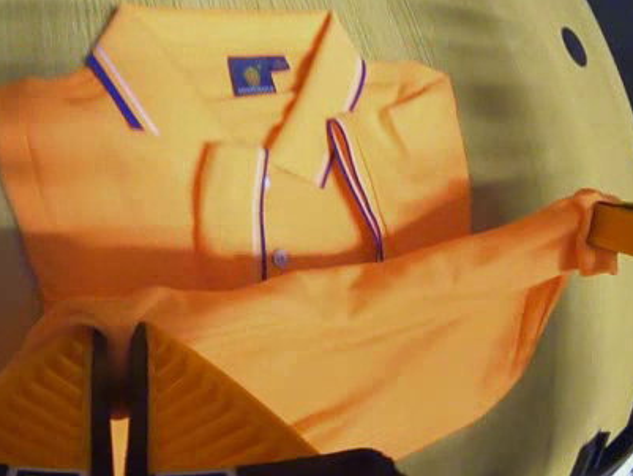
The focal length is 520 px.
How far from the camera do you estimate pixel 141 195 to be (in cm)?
23.2

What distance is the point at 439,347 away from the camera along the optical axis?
32.3 centimetres

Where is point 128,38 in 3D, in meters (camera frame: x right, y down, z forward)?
(-0.094, -0.117, 0.229)

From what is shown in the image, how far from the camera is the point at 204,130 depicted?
0.25m

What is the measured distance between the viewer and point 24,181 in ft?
0.66

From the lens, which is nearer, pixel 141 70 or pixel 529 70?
pixel 141 70

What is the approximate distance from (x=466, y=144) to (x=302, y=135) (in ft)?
0.52

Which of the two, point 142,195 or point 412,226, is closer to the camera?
point 142,195

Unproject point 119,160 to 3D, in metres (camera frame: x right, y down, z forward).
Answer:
(-0.095, -0.042, 0.227)

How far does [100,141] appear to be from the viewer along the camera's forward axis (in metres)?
0.22

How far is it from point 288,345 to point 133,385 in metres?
0.12

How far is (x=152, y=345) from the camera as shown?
0.14 m

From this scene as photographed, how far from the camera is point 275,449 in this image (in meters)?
0.10

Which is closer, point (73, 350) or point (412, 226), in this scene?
point (73, 350)

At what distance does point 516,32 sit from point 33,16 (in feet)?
1.48

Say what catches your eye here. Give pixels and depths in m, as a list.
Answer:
- orange polo shirt (217, 174): 0.250 m

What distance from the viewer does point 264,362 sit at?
23.5 centimetres

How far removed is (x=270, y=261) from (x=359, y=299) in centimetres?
6.5
